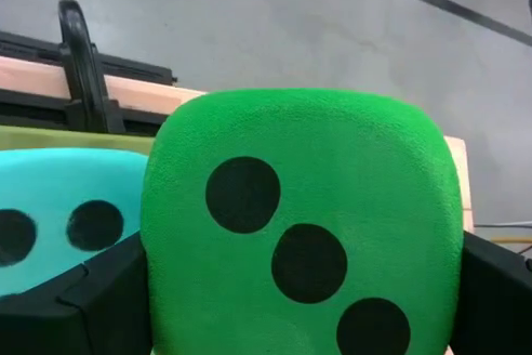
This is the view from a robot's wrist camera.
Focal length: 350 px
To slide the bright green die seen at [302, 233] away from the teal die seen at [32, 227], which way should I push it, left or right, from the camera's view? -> right
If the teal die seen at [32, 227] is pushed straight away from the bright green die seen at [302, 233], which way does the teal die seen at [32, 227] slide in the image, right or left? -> left
